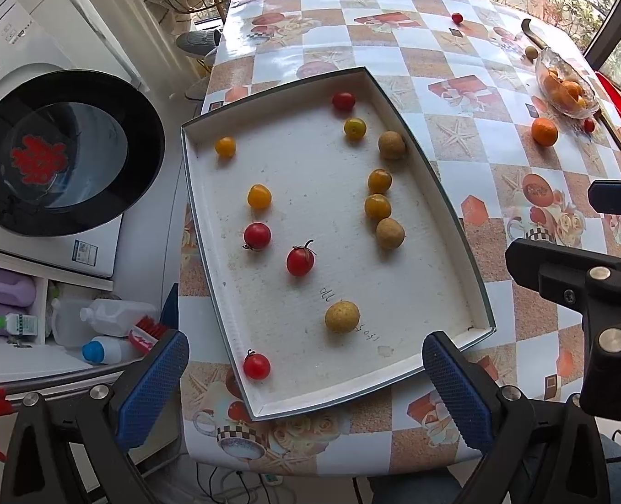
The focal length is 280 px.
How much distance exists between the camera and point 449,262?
0.235 metres

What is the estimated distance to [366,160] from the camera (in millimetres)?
262

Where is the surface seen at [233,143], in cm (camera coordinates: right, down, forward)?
(-7.8, -11.1, 26.7)

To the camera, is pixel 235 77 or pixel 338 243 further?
pixel 235 77

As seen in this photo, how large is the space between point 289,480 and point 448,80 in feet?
3.406

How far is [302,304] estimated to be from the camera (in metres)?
0.236

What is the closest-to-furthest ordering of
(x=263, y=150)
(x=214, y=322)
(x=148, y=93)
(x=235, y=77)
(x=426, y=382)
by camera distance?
(x=426, y=382), (x=214, y=322), (x=263, y=150), (x=235, y=77), (x=148, y=93)

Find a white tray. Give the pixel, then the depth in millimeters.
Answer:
(439, 194), 224 millimeters

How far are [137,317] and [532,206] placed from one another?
0.908 m

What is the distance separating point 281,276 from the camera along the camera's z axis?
24.3cm

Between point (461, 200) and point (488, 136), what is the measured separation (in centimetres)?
10.2

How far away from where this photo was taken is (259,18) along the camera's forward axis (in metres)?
0.340

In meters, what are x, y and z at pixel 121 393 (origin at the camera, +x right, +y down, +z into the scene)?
(-0.056, 0.042, 0.063)

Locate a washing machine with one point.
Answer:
(55, 153)

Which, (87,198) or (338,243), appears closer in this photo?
(338,243)

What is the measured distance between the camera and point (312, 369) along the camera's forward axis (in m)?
0.224

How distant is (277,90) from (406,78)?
163 millimetres

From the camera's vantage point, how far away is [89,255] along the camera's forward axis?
0.695m

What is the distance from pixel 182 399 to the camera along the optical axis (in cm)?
22.7
